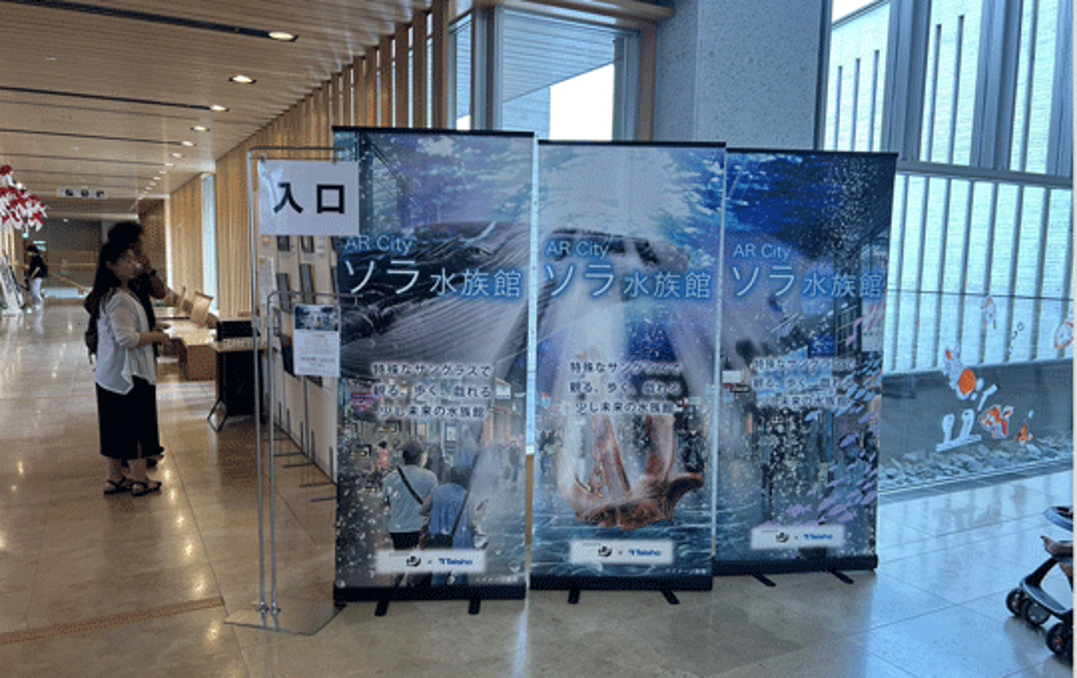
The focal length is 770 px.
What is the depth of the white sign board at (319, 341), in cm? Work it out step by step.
Edges: (316, 304), (316, 377)
True size ≈ 32.3 cm
Size in pixels = 377 − 304 = 73 px
Depth = focal length × true size / size in pixels = 770 × 32.3 / 73 = 340.7 cm
